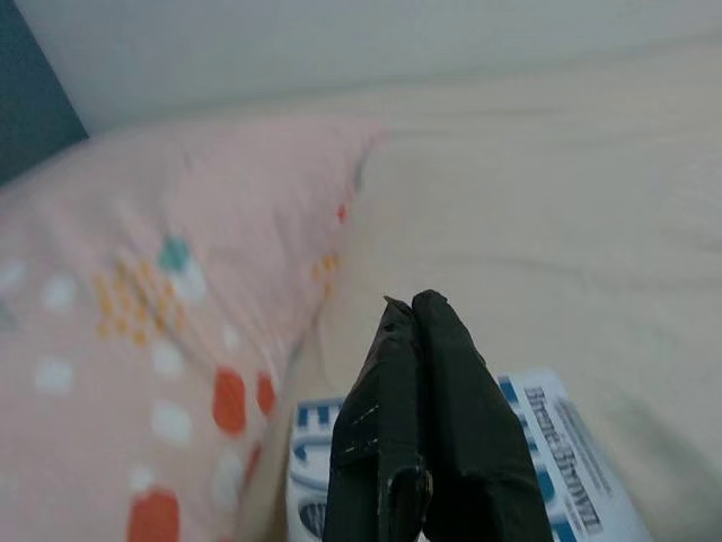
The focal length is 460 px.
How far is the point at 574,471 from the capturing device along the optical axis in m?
0.271

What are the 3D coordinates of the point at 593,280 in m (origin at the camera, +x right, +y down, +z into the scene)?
(0.207, 0.010, 0.414)

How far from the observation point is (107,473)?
0.210 meters

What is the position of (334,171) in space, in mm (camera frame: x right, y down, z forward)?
(-28, -93, 439)

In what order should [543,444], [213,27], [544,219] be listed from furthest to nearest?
[213,27]
[544,219]
[543,444]

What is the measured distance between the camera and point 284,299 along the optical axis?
329 mm

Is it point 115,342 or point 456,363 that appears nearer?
point 456,363

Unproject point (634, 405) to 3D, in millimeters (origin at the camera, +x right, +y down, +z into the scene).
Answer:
(185, 94, 313)

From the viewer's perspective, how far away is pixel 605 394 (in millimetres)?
322

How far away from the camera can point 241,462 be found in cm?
25.4

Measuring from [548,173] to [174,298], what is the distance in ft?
1.508

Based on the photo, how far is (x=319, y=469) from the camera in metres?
0.291

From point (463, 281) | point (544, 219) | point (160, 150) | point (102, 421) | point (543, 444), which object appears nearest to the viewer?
point (102, 421)

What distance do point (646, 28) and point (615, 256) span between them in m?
0.666

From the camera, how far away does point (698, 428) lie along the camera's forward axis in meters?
0.296

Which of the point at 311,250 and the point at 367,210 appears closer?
the point at 311,250

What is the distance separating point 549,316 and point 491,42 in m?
0.642

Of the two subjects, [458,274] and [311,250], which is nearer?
[311,250]

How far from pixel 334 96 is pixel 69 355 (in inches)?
27.44

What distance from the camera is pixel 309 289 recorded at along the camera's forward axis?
368 millimetres

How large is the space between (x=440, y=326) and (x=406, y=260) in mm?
377

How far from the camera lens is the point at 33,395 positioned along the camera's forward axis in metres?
0.223

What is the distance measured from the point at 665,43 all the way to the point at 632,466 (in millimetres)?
891
